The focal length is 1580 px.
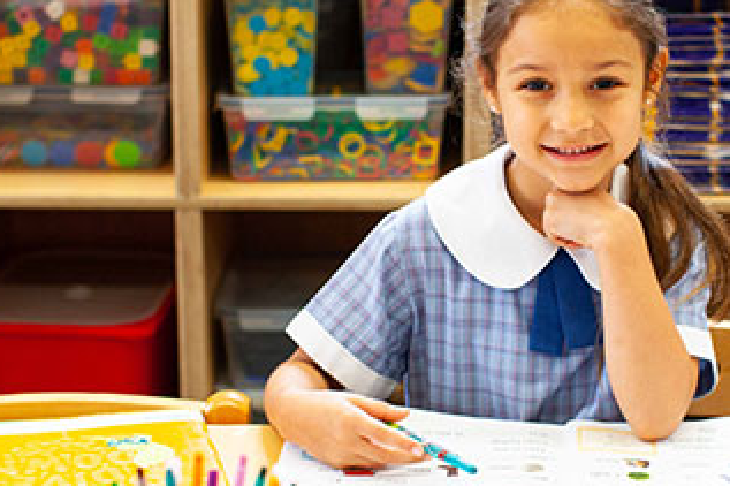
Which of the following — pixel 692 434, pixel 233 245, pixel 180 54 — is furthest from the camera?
pixel 233 245

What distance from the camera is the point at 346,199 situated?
7.18 ft

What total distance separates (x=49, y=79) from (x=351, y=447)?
48.5 inches

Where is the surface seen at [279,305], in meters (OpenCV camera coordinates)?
(-0.12, 0.09, 2.34)

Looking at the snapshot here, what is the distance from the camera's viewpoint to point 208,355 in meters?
2.27

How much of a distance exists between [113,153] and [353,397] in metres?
1.14

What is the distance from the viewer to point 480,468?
1226mm

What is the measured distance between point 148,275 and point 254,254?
0.17m

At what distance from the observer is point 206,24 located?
2204 mm

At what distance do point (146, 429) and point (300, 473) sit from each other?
18 cm

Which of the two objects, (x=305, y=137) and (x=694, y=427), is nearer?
(x=694, y=427)

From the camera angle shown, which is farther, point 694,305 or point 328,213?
point 328,213

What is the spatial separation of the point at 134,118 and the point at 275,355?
40 cm

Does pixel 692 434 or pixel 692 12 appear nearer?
pixel 692 434

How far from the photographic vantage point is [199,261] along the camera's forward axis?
7.33 ft

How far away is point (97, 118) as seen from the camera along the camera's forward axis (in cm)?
234

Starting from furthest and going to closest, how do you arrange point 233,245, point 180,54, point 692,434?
1. point 233,245
2. point 180,54
3. point 692,434

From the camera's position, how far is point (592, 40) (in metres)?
1.31

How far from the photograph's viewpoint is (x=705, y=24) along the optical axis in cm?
217

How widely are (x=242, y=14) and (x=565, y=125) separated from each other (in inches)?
39.8

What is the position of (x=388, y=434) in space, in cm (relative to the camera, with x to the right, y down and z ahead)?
(2, 15, 123)

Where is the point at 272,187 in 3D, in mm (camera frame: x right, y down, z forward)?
(-129, -78, 2245)

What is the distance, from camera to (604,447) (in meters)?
1.27
